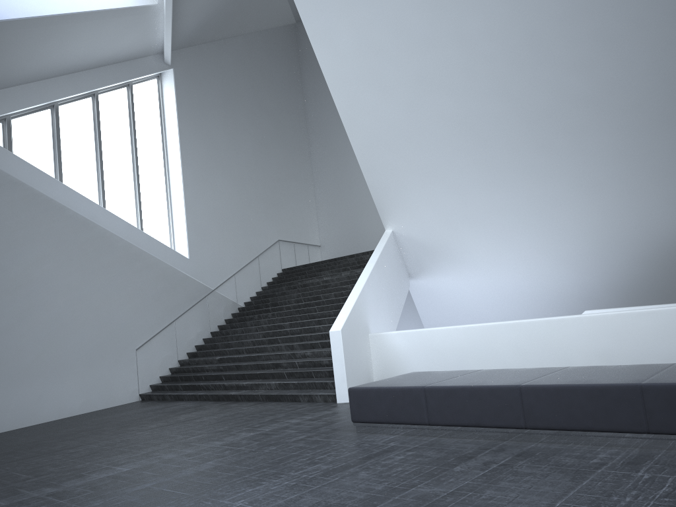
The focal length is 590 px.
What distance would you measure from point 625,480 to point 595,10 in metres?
6.81

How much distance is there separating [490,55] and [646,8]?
2508 millimetres

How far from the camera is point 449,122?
11687 millimetres

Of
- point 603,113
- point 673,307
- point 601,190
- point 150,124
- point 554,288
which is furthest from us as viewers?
point 150,124

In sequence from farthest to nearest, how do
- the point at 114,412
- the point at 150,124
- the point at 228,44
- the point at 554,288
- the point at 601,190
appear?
the point at 228,44, the point at 150,124, the point at 554,288, the point at 114,412, the point at 601,190

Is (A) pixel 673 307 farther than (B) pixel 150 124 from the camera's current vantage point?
No

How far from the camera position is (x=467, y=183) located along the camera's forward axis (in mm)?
12897

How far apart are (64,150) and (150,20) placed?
13.2 ft

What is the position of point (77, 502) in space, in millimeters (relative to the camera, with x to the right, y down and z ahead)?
(-2449, 2343, 5505)

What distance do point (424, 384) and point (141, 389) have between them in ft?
33.0

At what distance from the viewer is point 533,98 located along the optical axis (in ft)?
33.6

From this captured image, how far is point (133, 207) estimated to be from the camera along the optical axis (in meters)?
16.3

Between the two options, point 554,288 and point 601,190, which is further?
point 554,288

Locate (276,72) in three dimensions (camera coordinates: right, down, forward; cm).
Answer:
(-248, -734, 2379)

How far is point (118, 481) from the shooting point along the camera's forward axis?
20.3 feet

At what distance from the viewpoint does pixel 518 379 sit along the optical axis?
6.40 meters

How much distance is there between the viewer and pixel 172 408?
1211cm

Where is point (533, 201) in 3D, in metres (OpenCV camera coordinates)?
(4.11, -1.09, 12.33)

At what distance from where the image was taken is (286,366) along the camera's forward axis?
12734 millimetres

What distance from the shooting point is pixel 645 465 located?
469 centimetres

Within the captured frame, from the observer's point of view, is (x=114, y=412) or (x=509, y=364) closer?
(x=509, y=364)

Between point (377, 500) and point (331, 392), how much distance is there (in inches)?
237

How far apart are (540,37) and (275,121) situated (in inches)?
593
